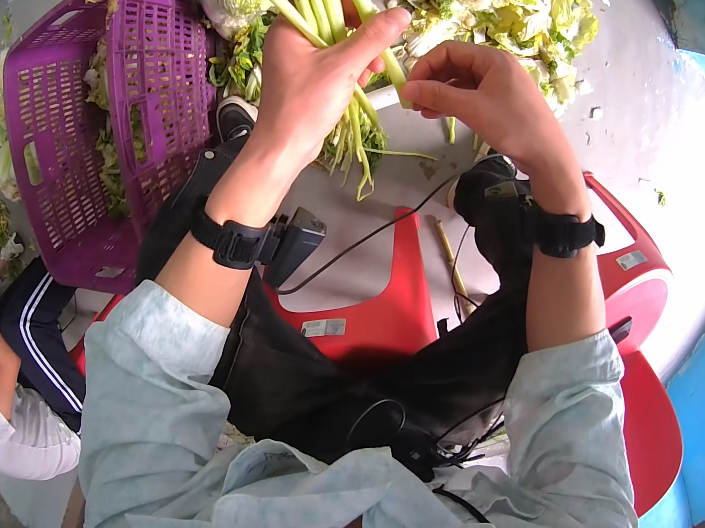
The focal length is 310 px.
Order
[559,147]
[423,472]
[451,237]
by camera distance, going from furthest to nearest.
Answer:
[451,237] > [423,472] > [559,147]

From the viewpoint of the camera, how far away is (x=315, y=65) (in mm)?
162

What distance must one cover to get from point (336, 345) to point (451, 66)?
0.40 m

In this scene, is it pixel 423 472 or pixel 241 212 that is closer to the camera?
pixel 241 212

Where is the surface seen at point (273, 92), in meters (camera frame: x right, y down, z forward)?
(-0.050, -0.110, 0.170)

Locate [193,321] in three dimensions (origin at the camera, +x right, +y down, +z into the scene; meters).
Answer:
(-0.128, 0.047, 0.221)

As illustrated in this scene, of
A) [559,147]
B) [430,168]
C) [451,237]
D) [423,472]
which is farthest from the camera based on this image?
[451,237]

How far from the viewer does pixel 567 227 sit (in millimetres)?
195

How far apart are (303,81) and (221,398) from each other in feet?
0.93

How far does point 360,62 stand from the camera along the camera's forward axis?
167 millimetres

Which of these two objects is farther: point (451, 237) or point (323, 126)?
point (451, 237)

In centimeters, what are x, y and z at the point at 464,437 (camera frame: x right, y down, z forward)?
(16.3, 25.1, 37.2)

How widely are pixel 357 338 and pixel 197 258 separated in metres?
0.32

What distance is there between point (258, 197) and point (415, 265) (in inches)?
19.11

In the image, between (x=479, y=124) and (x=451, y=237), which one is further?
(x=451, y=237)

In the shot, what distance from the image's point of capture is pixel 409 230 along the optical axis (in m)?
0.73

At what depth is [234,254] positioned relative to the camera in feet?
0.71

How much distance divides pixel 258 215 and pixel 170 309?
0.341ft

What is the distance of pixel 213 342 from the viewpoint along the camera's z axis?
244mm

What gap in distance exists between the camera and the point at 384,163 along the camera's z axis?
72.9 cm

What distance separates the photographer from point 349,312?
1.682ft

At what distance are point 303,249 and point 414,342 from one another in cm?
31.4

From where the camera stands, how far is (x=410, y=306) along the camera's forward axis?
539mm
